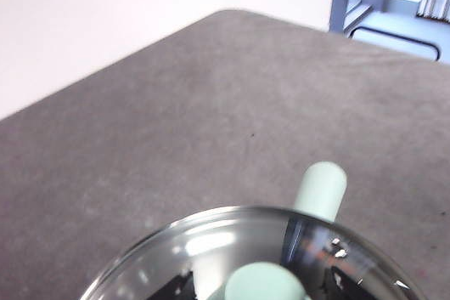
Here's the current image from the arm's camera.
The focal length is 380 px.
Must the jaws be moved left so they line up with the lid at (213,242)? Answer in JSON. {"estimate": true}
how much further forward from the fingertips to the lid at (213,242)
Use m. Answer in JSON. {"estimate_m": 0.075}
